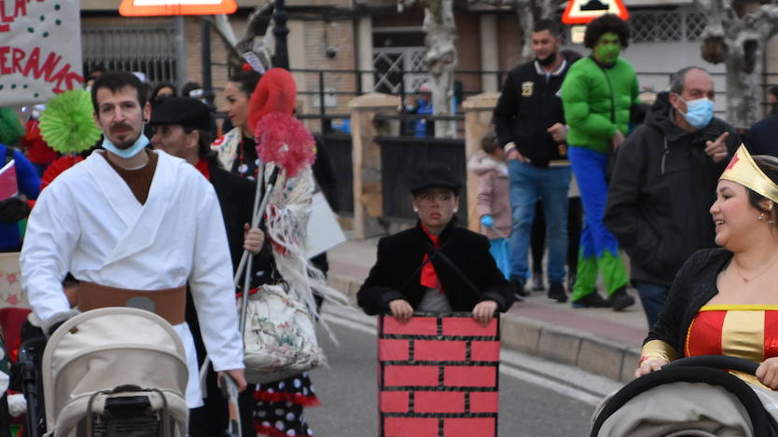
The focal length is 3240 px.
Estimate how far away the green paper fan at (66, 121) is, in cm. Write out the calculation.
Opposite edges: (71, 90), (70, 154)
Actual size ≈ 28.5 cm
Size in pixels = √((71 − 70)² + (154 − 90)²) = 64 px
Distance = focal length × actual size / size in pixels = 3240 × 28.5 / 64 = 1442.8 cm
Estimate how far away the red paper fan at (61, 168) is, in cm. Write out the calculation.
Opposite edges: (42, 185), (83, 154)
Actual size ≈ 23.6 cm
Size in pixels = √((83 − 42)² + (185 − 154)²) = 51 px
Distance = focal length × actual size / size in pixels = 3240 × 23.6 / 51 = 1499.3 cm
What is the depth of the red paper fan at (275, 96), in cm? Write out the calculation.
Opposite edges: (288, 71), (251, 133)
Actual size ≈ 34.9 cm
Size in pixels = √((288 − 251)² + (133 − 71)²) = 72 px
Distance = focal length × actual size / size in pixels = 3240 × 34.9 / 72 = 1570.5 cm
